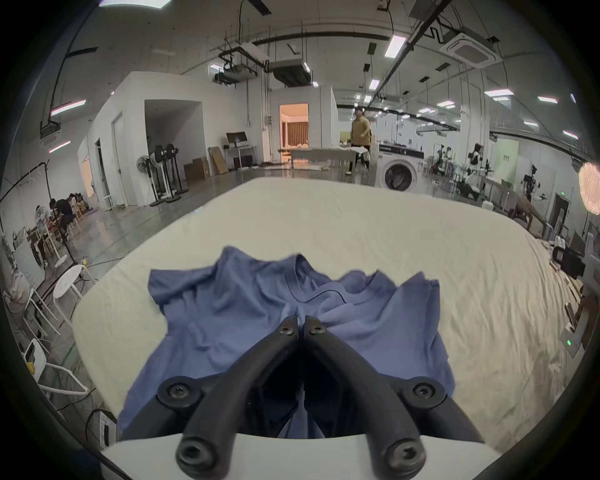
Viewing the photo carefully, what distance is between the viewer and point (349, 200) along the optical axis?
2.249 feet

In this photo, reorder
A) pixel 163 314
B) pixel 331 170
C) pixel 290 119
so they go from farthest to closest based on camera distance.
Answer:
pixel 290 119
pixel 331 170
pixel 163 314

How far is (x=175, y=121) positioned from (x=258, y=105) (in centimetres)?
291.6

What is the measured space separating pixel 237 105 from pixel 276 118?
1569mm

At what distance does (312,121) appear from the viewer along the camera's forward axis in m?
5.643

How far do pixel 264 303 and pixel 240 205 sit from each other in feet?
1.620

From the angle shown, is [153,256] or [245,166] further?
[245,166]

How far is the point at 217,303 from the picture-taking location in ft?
0.790

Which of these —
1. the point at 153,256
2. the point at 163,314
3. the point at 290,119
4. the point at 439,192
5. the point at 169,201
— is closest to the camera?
the point at 163,314

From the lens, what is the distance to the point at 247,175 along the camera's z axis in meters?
4.395

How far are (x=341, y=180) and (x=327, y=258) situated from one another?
3.773 m

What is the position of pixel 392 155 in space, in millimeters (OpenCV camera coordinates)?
(1033, -956, 1684)

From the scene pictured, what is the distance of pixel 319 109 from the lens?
5.364 meters

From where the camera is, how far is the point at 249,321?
0.745 ft

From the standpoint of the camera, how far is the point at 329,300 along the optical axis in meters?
0.243

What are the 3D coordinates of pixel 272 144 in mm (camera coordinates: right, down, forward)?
(-1093, -3794, 6305)

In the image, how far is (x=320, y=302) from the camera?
0.243 metres

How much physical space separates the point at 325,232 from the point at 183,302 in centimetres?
36.0

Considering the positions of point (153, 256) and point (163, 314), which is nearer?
point (163, 314)

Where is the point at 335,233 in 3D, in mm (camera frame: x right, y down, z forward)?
(92, -18, 459)

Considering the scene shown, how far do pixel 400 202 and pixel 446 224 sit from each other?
0.239 metres

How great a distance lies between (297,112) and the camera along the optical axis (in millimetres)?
5886

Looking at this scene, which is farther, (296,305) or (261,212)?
(261,212)
